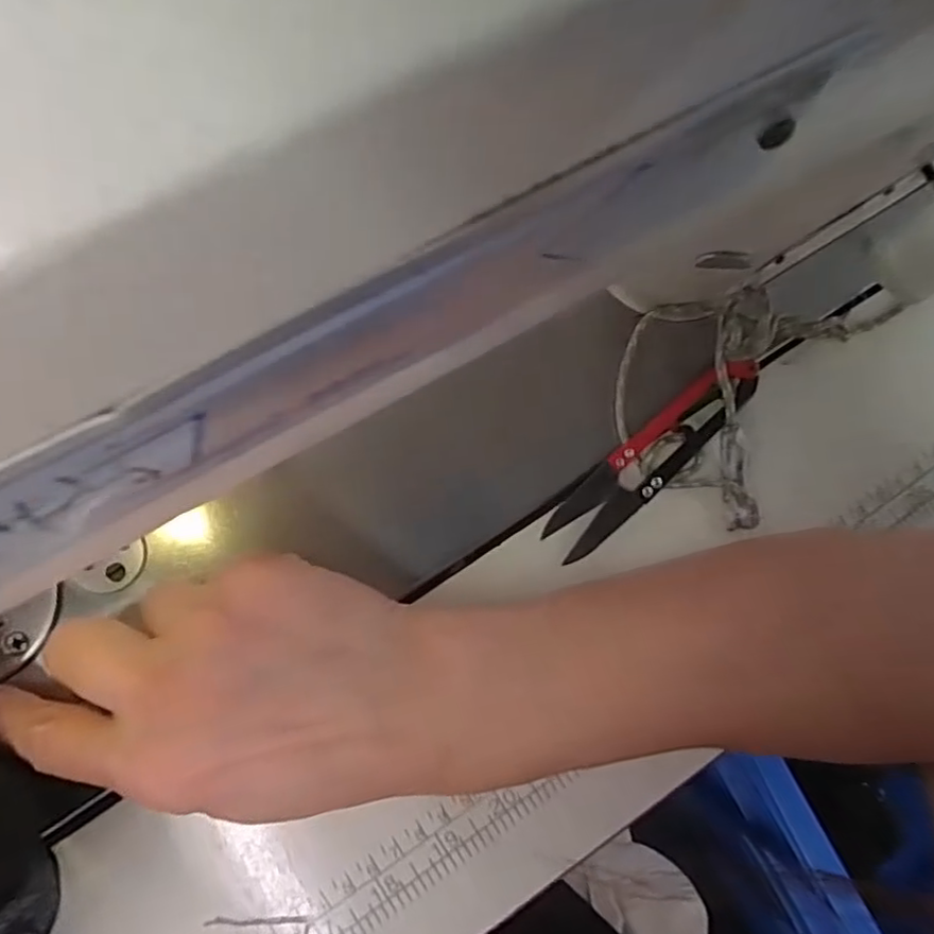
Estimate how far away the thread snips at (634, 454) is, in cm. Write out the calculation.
Edges: (542, 539), (746, 360)
Physical size: about 10.5 cm
Apparent size = sqrt((746 - 542)^2 + (539 - 360)^2) = 271 px
Focal length: about 680 px
Depth = focal length * physical size / apparent size = 680 * 10.5 / 271 = 26.3 cm
